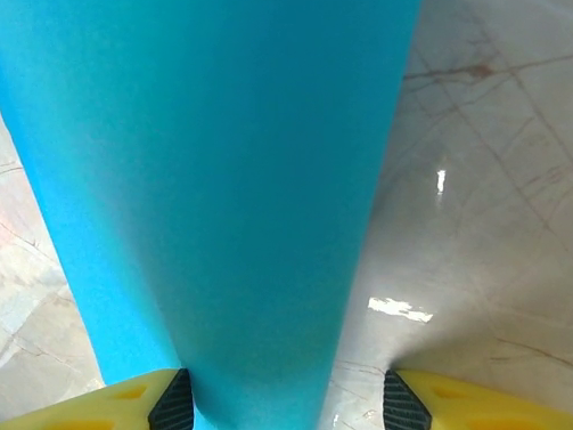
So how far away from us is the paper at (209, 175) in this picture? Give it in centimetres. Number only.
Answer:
7.5
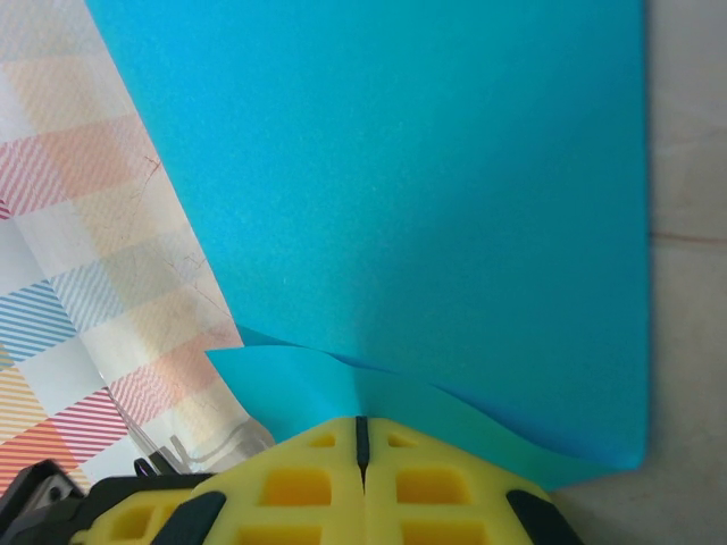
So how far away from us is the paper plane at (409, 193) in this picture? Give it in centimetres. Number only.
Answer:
5.8
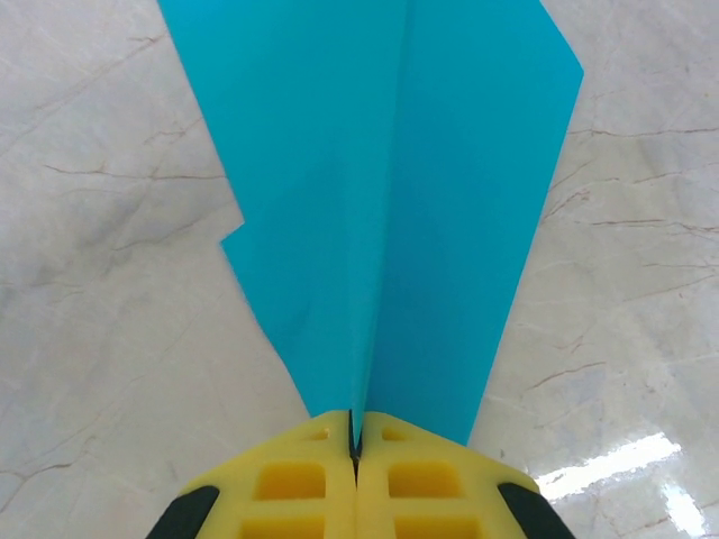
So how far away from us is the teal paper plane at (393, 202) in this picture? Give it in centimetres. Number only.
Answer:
11.2
